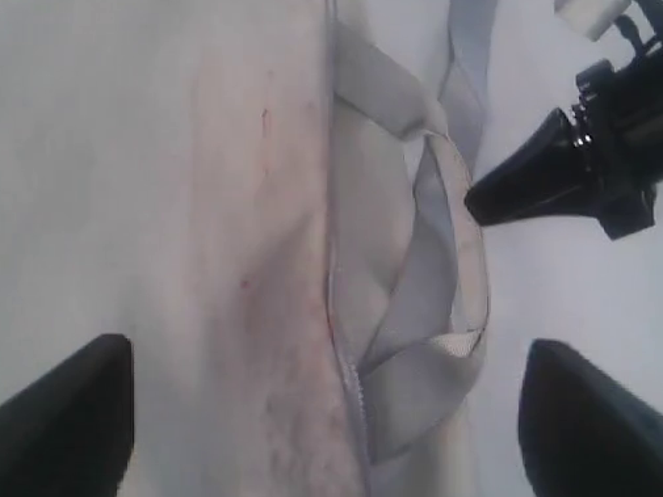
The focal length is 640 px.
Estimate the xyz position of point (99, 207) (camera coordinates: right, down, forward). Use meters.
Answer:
(-0.080, -0.014, 0.221)

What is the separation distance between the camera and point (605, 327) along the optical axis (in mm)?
463

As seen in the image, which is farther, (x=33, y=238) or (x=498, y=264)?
(x=498, y=264)

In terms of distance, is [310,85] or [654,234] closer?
[310,85]

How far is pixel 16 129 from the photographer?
20.9 centimetres

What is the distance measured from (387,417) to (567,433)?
0.735 feet

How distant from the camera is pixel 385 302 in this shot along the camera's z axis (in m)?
0.36

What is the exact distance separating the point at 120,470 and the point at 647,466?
0.09 meters

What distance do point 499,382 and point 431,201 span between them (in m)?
0.12

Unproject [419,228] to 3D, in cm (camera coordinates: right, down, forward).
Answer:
(5.2, -1.2, 38.5)

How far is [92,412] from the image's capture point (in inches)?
4.42

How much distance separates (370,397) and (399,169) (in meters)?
0.14

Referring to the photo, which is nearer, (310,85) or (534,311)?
(310,85)

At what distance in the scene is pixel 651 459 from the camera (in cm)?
9.2

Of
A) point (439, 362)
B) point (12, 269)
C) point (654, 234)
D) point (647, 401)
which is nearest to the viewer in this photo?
point (647, 401)

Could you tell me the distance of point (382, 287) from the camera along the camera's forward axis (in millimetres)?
359

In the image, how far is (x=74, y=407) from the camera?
10.3cm

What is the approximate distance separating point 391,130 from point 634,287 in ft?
0.76

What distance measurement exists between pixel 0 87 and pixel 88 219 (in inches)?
1.98

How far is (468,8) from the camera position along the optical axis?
1.539 feet

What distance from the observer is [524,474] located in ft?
1.30

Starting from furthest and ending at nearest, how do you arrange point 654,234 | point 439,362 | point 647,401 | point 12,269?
point 654,234, point 439,362, point 12,269, point 647,401

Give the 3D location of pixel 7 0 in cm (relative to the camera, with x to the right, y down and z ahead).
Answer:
(-10.6, -8.1, 20.7)
